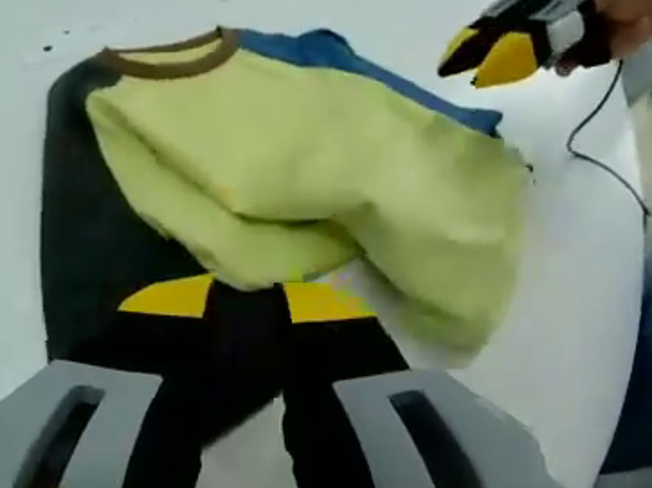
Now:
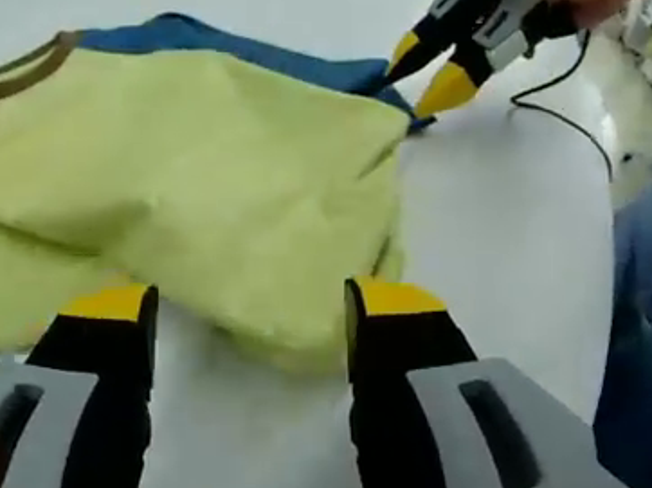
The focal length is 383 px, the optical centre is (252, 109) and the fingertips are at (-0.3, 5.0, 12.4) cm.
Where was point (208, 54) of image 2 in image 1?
[364, 79]
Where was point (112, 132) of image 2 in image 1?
[302, 137]
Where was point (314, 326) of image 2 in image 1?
[484, 314]
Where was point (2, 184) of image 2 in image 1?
[202, 159]
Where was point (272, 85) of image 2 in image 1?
[426, 117]
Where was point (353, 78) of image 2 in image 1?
[479, 122]
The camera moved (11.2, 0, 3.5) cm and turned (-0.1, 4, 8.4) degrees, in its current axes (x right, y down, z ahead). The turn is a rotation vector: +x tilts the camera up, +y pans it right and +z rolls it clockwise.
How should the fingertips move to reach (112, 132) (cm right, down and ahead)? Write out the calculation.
In image 1: (302, 137)
Lens distortion: small
With the camera's turn undone = (302, 137) rotated by (0.1, -4, -8.4) degrees = (279, 131)
Disparity in x = 279 − 112 = 167 px
Pixels from centre = 279 − 252 = 27 px
Depth = (focal length × move right − pixels from centre × move ahead) ÷ disparity = (383 × 11.2 − 27 × 3.5) ÷ 167 = (4289.6 − 94.5) ÷ 167 = 4195.1 ÷ 167 = 25.1 cm
Right of the camera ≈ -9.6 cm
Down from the camera ≈ 1.6 cm
Offset = (right, down, depth) − fingertips = (-9.6, 1.6, 25.1) − (-0.3, 5.0, 12.4) = (-9.3, -3.4, 12.7) cm
Would the fingertips close on that exact spot? no
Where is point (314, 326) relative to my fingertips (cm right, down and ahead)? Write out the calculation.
In image 1: (484, 314)
Lens distortion: too large to triangulate
Depth ≈ 12.5 cm
Right of the camera ≈ 2.3 cm
Down from the camera ≈ 8.1 cm
Offset = (right, down, depth) − fingertips = (2.3, 8.1, 12.5) − (-0.3, 5.0, 12.4) = (2.6, 3.1, 0.1) cm
Would the fingertips close on that exact spot? no
